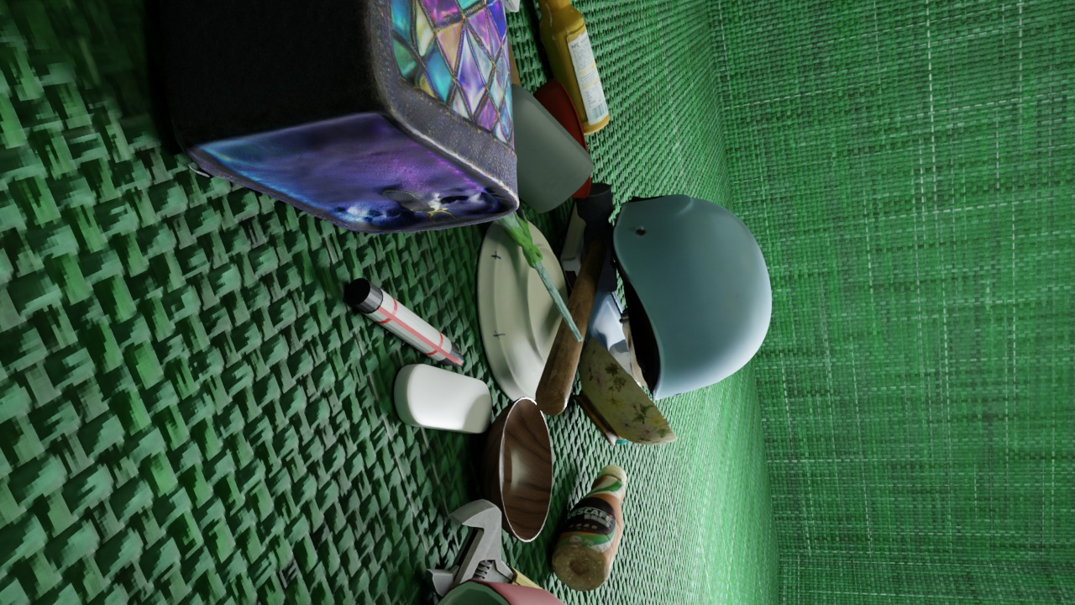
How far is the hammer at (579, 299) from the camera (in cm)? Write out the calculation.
Opposite edges: (602, 183), (552, 415)
Physical size parallel to the image plane: about 23.1 cm
Apparent size = sqrt((602 - 552)^2 + (415 - 183)^2) = 237 px
Focal length: about 770 px
Depth = focal length * physical size / apparent size = 770 * 23.1 / 237 = 75.1 cm
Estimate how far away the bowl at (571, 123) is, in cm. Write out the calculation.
Opposite edges: (546, 82), (588, 195)
Physical size parallel to the image plane: about 12.0 cm
Apparent size = sqrt((588 - 546)^2 + (195 - 82)^2) = 121 px
Depth = focal length * physical size / apparent size = 770 * 12.0 / 121 = 76.4 cm
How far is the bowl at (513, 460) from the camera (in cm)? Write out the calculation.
Opposite edges: (521, 397), (521, 540)
Physical size parallel to the image plane: about 12.2 cm
Apparent size = 540 - 397 = 143 px
Depth = focal length * physical size / apparent size = 770 * 12.2 / 143 = 65.7 cm
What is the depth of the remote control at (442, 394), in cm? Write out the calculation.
Opposite edges: (393, 391), (491, 406)
Physical size parallel to the image plane: about 7.4 cm
Apparent size = sqrt((491 - 393)^2 + (406 - 391)^2) = 99 px
Depth = focal length * physical size / apparent size = 770 * 7.4 / 99 = 57.6 cm
